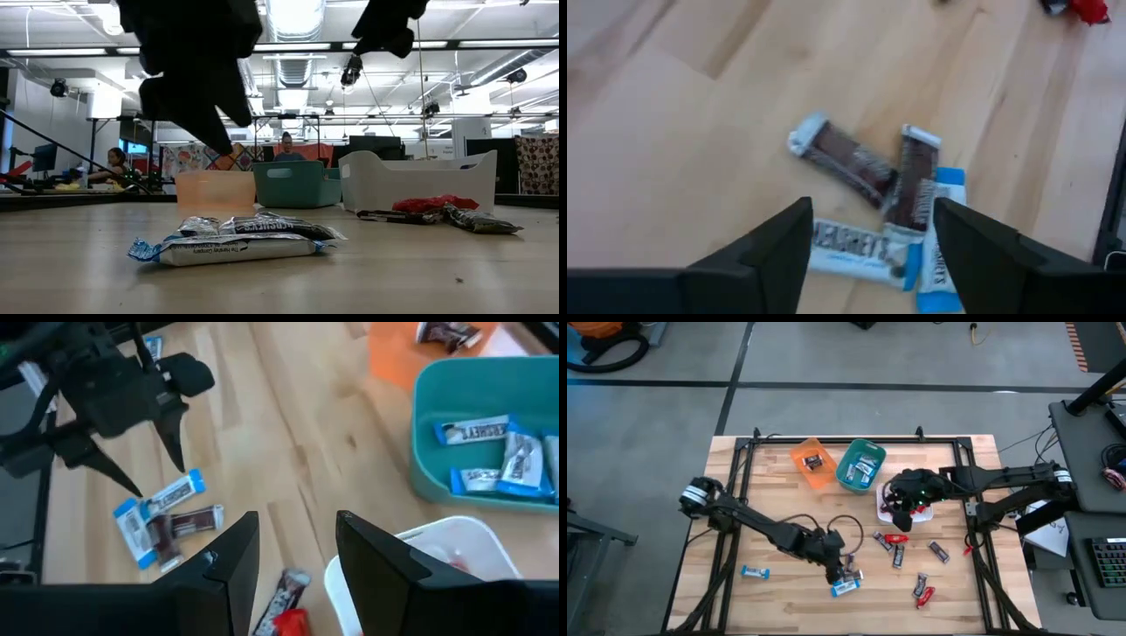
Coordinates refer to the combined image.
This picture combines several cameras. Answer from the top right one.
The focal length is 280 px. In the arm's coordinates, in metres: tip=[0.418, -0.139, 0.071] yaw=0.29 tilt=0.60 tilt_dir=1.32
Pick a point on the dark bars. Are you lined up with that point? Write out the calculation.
Dark bars: pixel (869, 171)
Spot straight below the gripper: (828, 207)
Gap right in the picture: about 0.022 m
Gap up in the picture: about 0.023 m
Picture right, in the arm's axes = (cos(yaw), sin(yaw)) = (cos(0.29), sin(0.29)) = (0.958, 0.286)
Picture up, in the arm's axes = (-sin(yaw), cos(yaw)) = (-0.286, 0.958)
Move = gap right * picture right + gap up * picture up = 0.022 * (0.958, 0.286) + 0.023 * (-0.286, 0.958) = (0.014, 0.028) m
Target = tip + move = (0.418, -0.139) + (0.014, 0.028) = (0.432, -0.111) m
Distance to move = sqrt(0.014^2 + 0.028^2) = 0.031 m
Lined up (within 0.02 m)? 0.031 >= 0.02, so no
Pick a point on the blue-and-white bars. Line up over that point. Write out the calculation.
Blue-and-white bars: pixel (856, 249)
Spot straight below the gripper: (828, 207)
Gap right in the picture: about 0.016 m
Gap up in the picture: about -0.024 m
Picture right, in the arm's axes = (cos(yaw), sin(yaw)) = (cos(0.29), sin(0.29)) = (0.958, 0.286)
Picture up, in the arm's axes = (-sin(yaw), cos(yaw)) = (-0.286, 0.958)
Move = gap right * picture right + gap up * picture up = 0.016 * (0.958, 0.286) + (-0.024) * (-0.286, 0.958) = (0.022, -0.018) m
Target = tip + move = (0.418, -0.139) + (0.022, -0.018) = (0.440, -0.157) m
Distance to move = sqrt(0.022^2 + (-0.018)^2) = 0.028 m
Lined up to begin with (within 0.02 m)? 0.028 >= 0.02, so no
